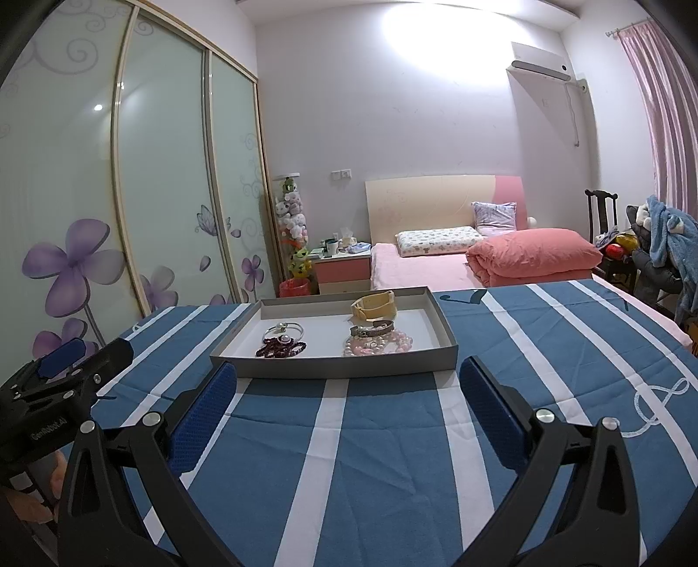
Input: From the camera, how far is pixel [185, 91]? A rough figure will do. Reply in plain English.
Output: The camera is 1.1 m from pixel [185, 91].
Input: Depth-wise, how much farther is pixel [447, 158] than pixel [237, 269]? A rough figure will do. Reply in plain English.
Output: 0.3 m farther.
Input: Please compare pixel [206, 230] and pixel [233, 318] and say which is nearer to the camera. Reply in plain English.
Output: Should be pixel [233, 318].
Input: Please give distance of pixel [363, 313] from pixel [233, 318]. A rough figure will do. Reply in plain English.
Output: Around 0.3 m.
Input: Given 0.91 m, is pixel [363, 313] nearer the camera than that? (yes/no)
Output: yes
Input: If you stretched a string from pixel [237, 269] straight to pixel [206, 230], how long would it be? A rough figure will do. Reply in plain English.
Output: Close to 0.4 m.
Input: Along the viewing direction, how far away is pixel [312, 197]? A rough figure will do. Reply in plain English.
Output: Approximately 2.3 m.
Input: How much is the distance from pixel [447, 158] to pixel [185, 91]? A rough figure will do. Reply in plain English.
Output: I get 2.1 m.
